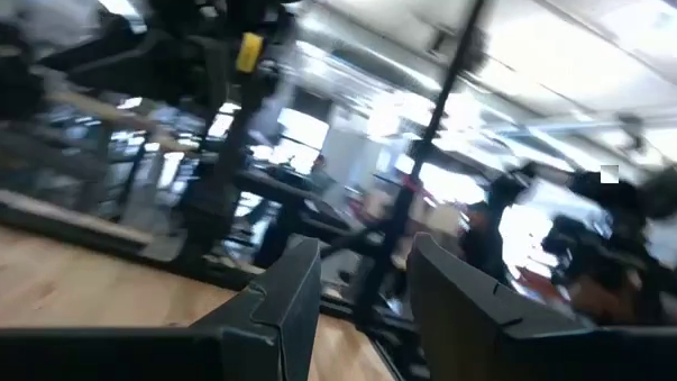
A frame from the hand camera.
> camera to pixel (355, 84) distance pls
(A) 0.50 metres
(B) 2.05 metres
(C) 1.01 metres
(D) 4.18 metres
D
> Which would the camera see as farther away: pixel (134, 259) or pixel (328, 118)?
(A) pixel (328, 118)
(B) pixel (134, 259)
A
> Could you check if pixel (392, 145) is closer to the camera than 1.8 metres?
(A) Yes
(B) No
B
